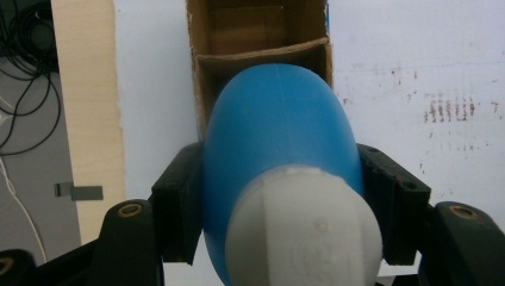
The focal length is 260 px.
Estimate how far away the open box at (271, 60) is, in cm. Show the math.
Actual size: about 9.9 cm
Opposite edges: (192, 68), (330, 55)
Size in pixels = sqrt((330 - 192)^2 + (68 - 55)^2) = 139 px
Distance = focal length * actual size / size in pixels = 260 * 9.9 / 139 = 18.5 cm
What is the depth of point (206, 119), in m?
0.198
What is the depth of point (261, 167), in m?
0.071
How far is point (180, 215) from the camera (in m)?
0.071
